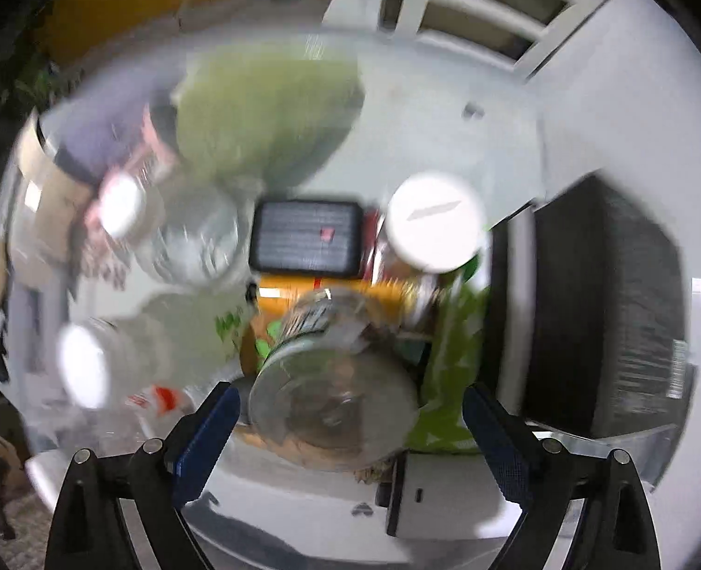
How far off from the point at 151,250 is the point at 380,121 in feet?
0.81

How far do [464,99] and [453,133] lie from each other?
0.194 ft

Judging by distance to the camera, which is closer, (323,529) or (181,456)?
(181,456)

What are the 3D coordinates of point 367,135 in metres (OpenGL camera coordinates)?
(0.016, 0.141, -0.244)

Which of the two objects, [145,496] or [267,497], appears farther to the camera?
[267,497]

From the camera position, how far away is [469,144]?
0.25 metres

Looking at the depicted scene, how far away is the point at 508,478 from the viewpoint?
0.06 meters

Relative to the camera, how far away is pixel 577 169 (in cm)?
26.2

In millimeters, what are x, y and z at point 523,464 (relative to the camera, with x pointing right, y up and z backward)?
(48, -49, -58)

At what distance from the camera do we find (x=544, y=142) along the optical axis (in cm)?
25.8

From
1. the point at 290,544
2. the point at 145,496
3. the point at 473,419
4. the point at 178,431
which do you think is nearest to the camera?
the point at 145,496

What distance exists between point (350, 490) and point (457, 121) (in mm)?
396

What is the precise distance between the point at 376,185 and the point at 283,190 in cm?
8.1

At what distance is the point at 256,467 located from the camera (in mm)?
231

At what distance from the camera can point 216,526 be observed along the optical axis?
0.732 feet

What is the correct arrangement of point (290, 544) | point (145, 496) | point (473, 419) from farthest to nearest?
point (290, 544)
point (473, 419)
point (145, 496)

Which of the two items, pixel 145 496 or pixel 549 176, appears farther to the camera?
pixel 549 176

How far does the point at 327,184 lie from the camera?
0.788 feet

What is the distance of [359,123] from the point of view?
244mm

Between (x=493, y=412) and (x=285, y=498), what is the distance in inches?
10.20

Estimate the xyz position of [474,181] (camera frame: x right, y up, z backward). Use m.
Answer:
(0.120, 0.102, -0.249)

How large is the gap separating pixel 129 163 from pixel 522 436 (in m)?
0.38

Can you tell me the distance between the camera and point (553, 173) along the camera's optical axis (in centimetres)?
25.7
